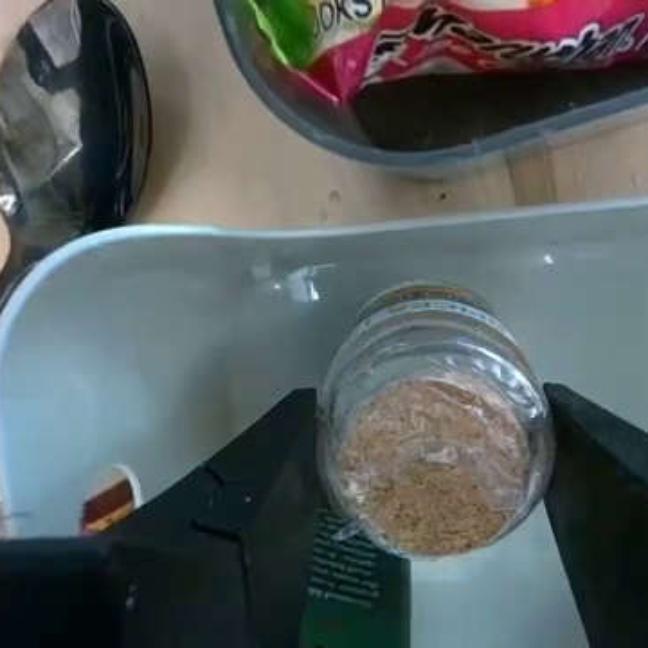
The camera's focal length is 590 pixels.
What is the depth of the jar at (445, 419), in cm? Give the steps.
True span ~ 3.7 cm
Opposite edges: (319, 419), (549, 419)
Span in pixels = 549 - 319 = 230 px
Depth = focal length * true span / span in pixels = 590 * 3.7 / 230 = 9.5 cm
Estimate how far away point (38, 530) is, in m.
0.084
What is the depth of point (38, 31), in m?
0.121
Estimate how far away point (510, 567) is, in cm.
15.6
